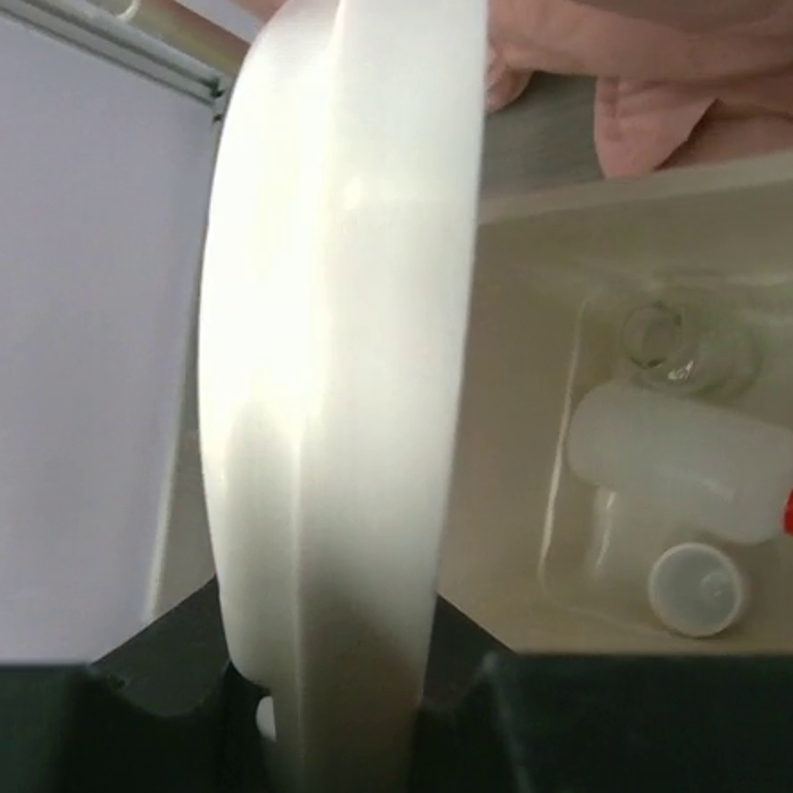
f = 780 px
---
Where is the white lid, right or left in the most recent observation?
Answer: Right.
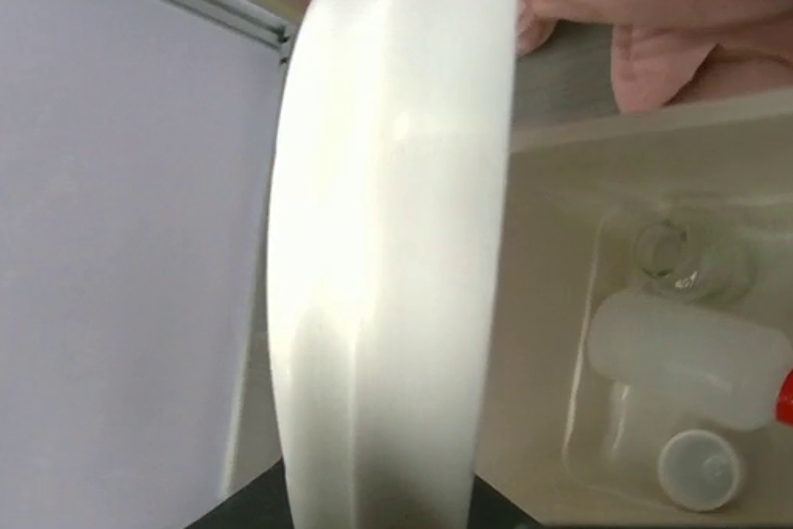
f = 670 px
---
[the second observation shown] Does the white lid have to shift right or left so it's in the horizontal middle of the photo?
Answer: Left.
